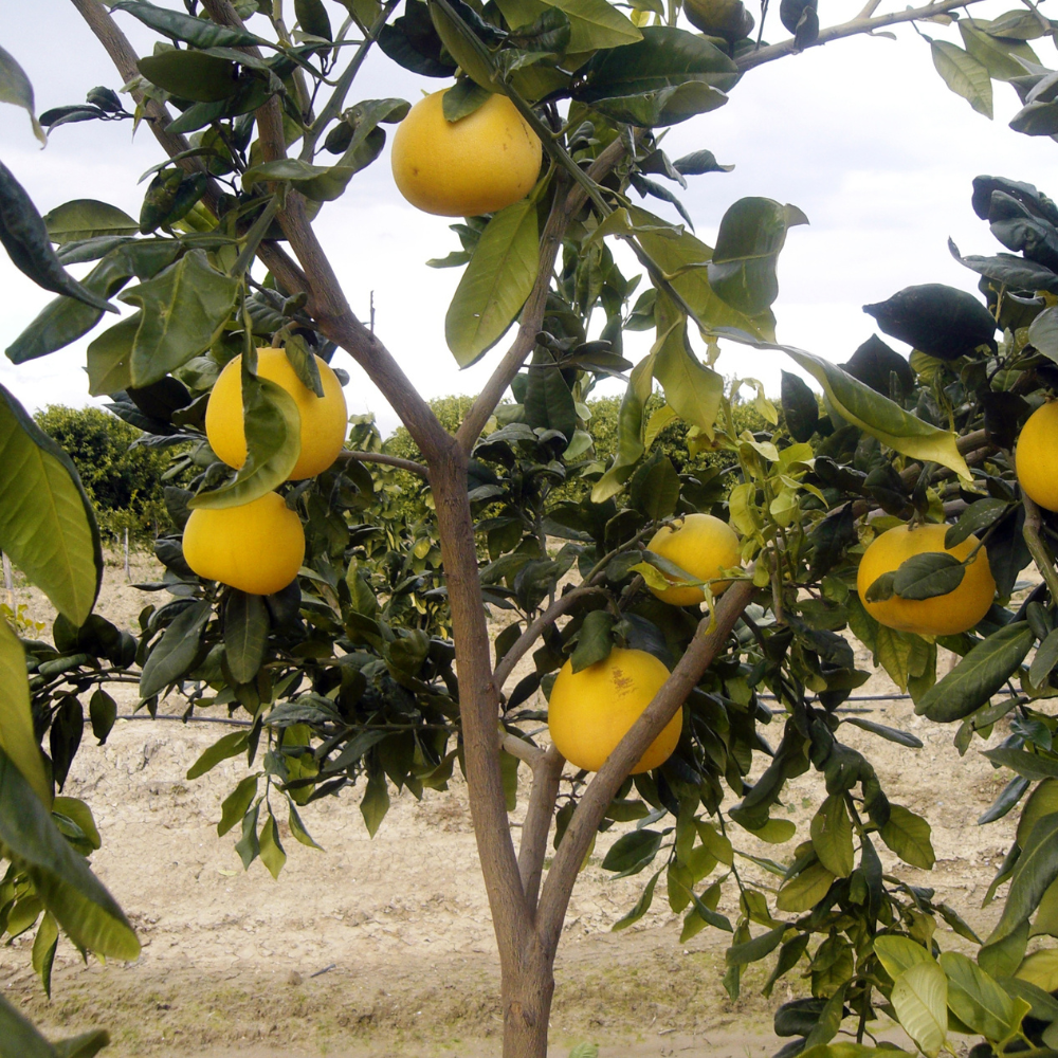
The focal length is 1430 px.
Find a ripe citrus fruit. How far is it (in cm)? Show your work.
Location: (464, 158)
Opposite edges: (391, 160), (540, 156)
Span in pixels = √((540 − 391)² + (160 − 156)²) = 149 px
Physical span ≈ 11.1 cm
Depth = focal length × physical span ÷ span in pixels = 1430 × 11.1 ÷ 149 = 106.5 cm
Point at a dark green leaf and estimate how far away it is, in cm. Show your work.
Location: (493, 284)
Opposite edges: (459, 364), (529, 199)
Span in pixels = √((529 − 459)² + (364 − 199)²) = 179 px
Physical span ≈ 13.2 cm
Depth = focal length × physical span ÷ span in pixels = 1430 × 13.2 ÷ 179 = 105.5 cm
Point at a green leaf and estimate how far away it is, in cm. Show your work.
Location: (880, 415)
Opposite edges: (772, 345), (969, 474)
Span in pixels = √((969 − 772)² + (474 − 345)²) = 235 px
Physical span ≈ 14.9 cm
Depth = focal length × physical span ÷ span in pixels = 1430 × 14.9 ÷ 235 = 90.7 cm
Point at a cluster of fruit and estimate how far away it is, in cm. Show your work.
Location: (266, 518)
Opposite edges: (234, 586), (293, 368)
Span in pixels = √((293 − 234)² + (586 − 368)²) = 226 px
Physical span ≈ 21.1 cm
Depth = focal length × physical span ÷ span in pixels = 1430 × 21.1 ÷ 226 = 133.5 cm
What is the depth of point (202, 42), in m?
0.99
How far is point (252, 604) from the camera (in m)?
1.47
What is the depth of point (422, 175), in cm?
108.0
